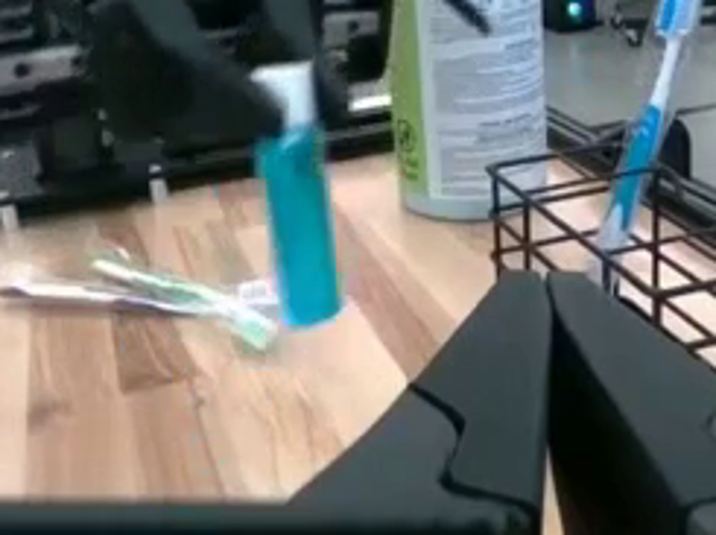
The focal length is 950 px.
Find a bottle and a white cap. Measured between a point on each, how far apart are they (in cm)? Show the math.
Bottle: pixel (293, 182), depth ≈ 33.0 cm
White cap: pixel (287, 80), depth ≈ 33.0 cm
Gap across the image ≈ 3.6 cm
Depth gap = 33.0 - 33.0 = 0.0 cm
Total distance = sqrt(gap across the image^2 + depth gap^2) = sqrt(3.6^2 + 0.0^2) = 3.6 cm
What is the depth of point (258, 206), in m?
0.696
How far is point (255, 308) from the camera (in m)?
0.533
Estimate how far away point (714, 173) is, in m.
3.004
